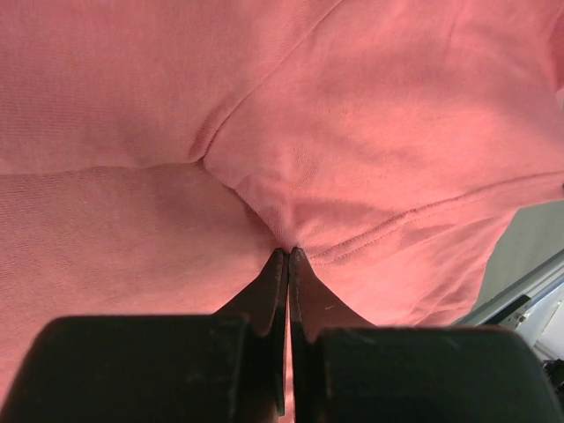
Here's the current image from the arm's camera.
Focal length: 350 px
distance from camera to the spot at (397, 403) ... 1.2 in
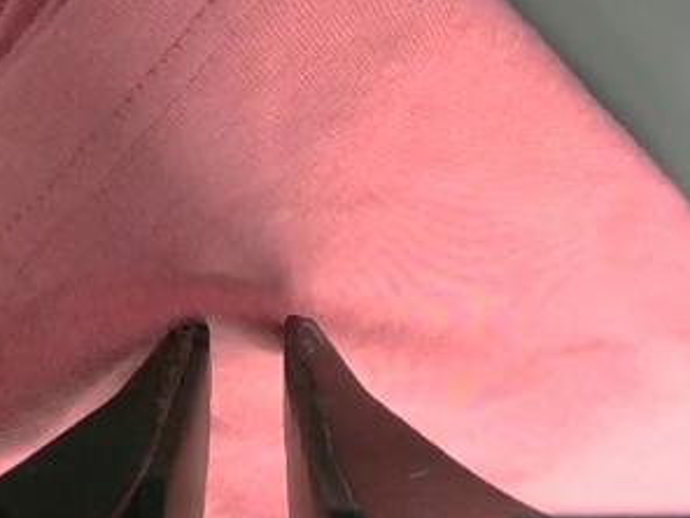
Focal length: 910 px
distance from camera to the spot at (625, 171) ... 6.6 in
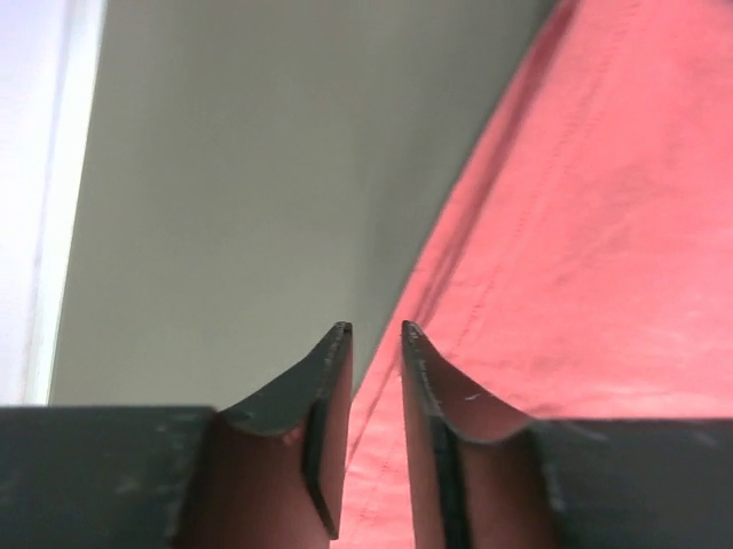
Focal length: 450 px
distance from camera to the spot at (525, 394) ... 7.3 in
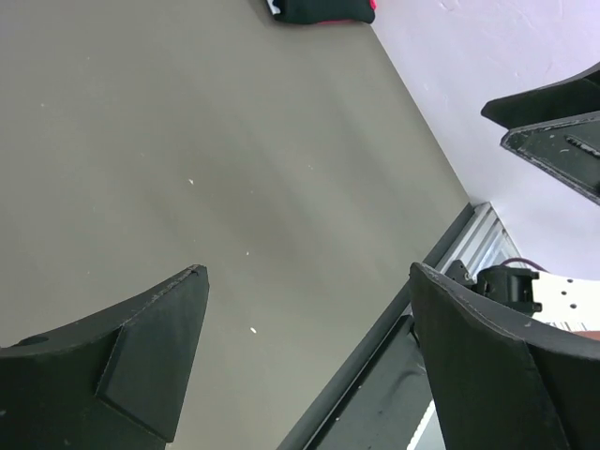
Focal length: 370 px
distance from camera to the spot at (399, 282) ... 23.2 in
